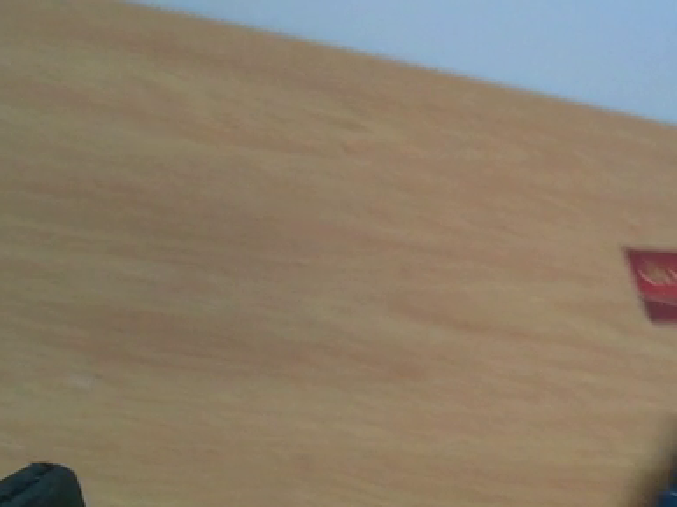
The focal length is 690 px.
1. Okay, point x=314, y=485 versus point x=630, y=393: which one's closer to the camera?
point x=314, y=485
2. How much is the distance from point x=314, y=485 to point x=427, y=292, in centimeters?
11.9 cm
3. Judge whether point x=400, y=388 lies more than 20 cm away from the camera.
yes
4. Is point x=513, y=397 less than 20 cm out from the lens?
no
5. Work out how far point x=427, y=292 is from the camera's viewpoint. Measure in centimeters.
36.5 cm
6. What depth would a depth sensor at the camera report for point x=62, y=251, in centimeters?
33.2 cm
